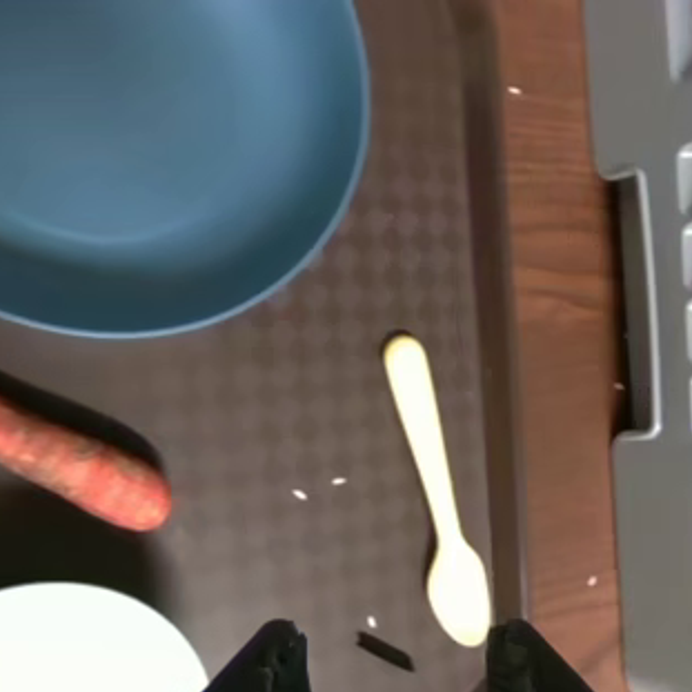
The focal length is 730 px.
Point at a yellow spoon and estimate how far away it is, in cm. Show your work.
Location: (457, 586)
Edges: (411, 337), (468, 645)
Apparent size = sqrt((468 - 411)^2 + (645 - 337)^2) = 313 px
Real size ≈ 16.1 cm
Distance from the camera = focal length * real size / apparent size = 730 * 16.1 / 313 = 37.5 cm
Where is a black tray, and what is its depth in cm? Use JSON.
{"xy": [254, 397], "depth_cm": 32.4}
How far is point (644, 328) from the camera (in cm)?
40.9
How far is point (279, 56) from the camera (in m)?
0.308
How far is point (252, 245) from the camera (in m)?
0.301
